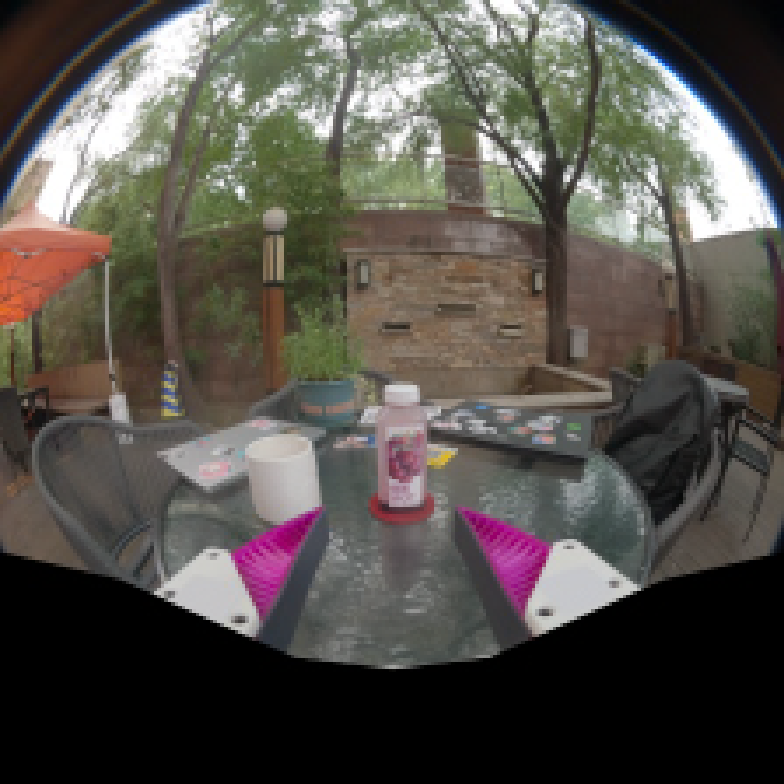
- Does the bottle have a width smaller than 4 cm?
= no
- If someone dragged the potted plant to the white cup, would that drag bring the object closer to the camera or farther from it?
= closer
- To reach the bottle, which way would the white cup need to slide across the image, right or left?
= right
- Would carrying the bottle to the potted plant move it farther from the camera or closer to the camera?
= farther
